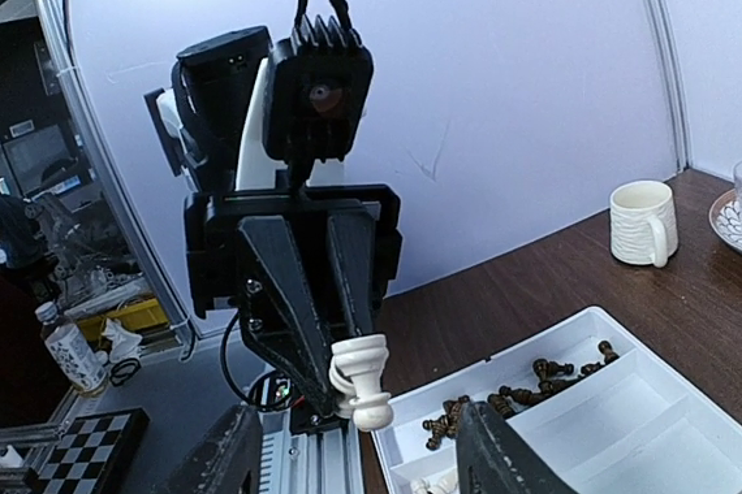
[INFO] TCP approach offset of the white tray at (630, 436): 106 mm
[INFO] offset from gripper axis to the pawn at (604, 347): Right: 262 mm, down: 221 mm
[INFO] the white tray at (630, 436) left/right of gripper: Right
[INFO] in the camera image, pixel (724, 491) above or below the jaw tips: Below
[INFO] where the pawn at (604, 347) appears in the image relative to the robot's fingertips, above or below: Above
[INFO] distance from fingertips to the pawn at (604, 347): 414 mm
